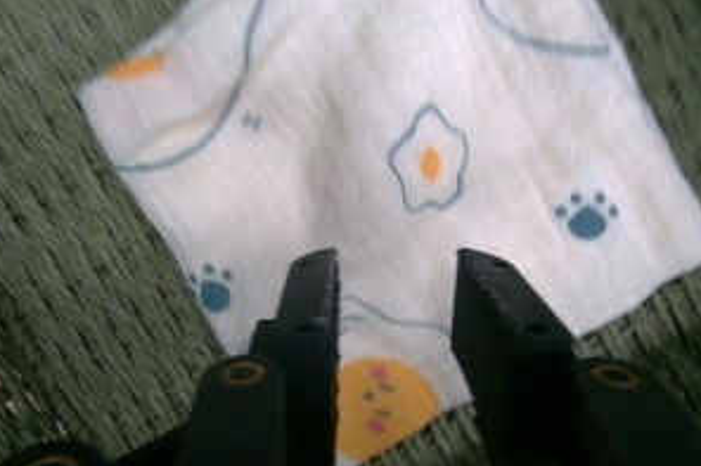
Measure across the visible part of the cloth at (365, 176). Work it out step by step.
True size ≈ 16.4 cm
Edges: (187, 277), (614, 36)
Apparent size = √((614 − 187)² + (277 − 36)²) = 490 px
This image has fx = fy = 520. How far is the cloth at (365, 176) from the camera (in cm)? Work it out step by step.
Depth = focal length × true size ÷ apparent size = 520 × 16.4 ÷ 490 = 17.4 cm
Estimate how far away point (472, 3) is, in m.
0.165
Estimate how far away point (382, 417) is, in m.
0.173
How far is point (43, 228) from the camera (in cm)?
17.4
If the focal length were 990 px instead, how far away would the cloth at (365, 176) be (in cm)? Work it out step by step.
Depth = focal length × true size ÷ apparent size = 990 × 16.4 ÷ 490 = 33.1 cm
